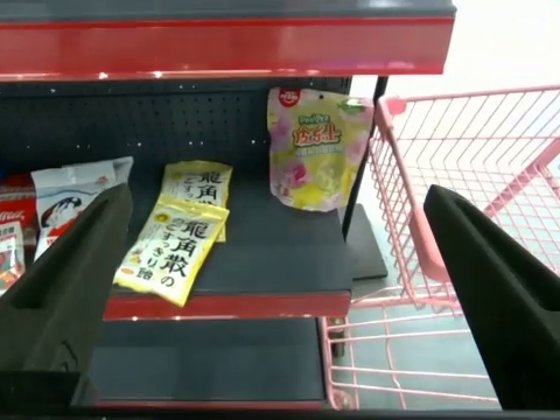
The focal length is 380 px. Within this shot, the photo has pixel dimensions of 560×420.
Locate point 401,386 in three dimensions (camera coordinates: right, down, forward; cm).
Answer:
(29.2, 42.9, 95.9)

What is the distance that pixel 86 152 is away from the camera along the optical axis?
0.72 meters

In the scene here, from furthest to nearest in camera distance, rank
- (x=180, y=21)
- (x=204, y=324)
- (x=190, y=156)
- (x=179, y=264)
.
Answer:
1. (x=204, y=324)
2. (x=190, y=156)
3. (x=179, y=264)
4. (x=180, y=21)

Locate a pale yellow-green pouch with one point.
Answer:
(316,147)

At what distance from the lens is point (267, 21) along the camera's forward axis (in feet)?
0.89

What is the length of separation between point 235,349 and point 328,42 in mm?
787

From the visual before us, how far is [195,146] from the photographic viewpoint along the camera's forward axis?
0.72 m

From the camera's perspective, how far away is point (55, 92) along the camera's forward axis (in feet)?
2.04

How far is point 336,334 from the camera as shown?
98.4 centimetres

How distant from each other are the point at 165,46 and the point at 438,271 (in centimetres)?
32.7

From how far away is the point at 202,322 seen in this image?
947 mm

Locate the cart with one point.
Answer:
[492, 200]

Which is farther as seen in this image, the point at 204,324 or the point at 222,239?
the point at 204,324

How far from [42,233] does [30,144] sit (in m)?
0.21

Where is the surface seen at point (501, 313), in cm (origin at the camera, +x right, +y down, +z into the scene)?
(5.2, 2.4, 9.5)

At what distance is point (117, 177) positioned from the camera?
690 millimetres

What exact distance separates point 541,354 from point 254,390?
0.87 metres

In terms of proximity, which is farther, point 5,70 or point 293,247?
point 293,247

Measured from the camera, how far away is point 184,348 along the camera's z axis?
905mm
